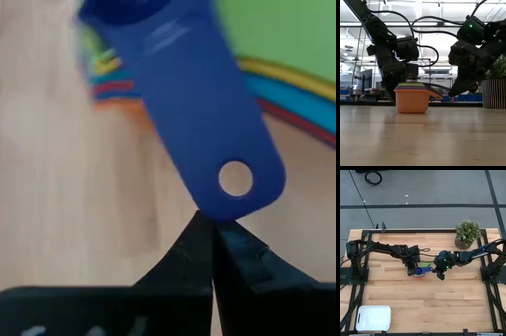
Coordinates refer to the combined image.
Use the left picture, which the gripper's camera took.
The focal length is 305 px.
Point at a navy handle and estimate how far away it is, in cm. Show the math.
Location: (199, 121)
Endpoints: (151, 119), (237, 64)
Apparent size = sqrt((237 - 151)^2 + (119 - 64)^2) = 102 px
Actual size: about 3.0 cm
Depth = focal length * actual size / apparent size = 305 * 3.0 / 102 = 9.0 cm
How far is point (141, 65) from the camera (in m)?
0.090
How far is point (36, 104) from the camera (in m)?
0.236
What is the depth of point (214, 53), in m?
0.088
